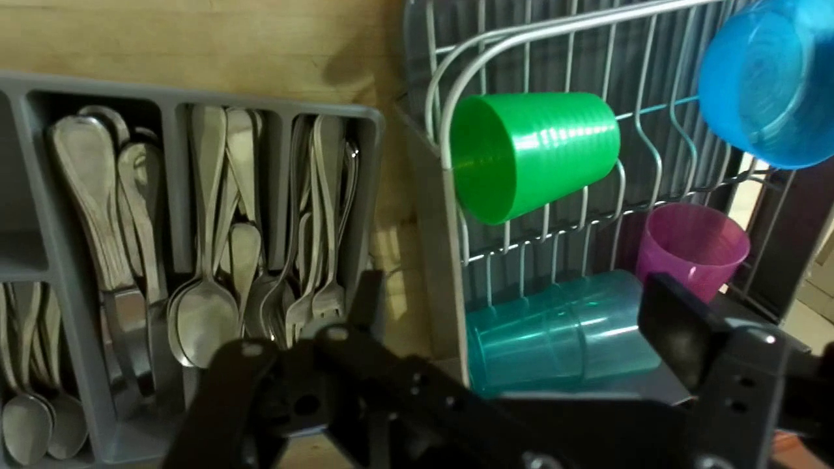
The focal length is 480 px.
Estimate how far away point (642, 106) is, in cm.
35.3
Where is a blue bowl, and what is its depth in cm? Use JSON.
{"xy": [769, 84], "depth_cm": 35.9}
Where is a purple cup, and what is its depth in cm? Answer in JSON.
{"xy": [694, 245], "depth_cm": 41.4}
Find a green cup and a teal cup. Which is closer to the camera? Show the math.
Green cup: pixel (537, 153), depth: about 25.1 cm
Teal cup: pixel (563, 335), depth: about 38.4 cm
Compare the depths: 25.1 < 38.4
Closer: green cup
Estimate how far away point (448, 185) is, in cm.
24.0
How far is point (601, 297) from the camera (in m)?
0.402
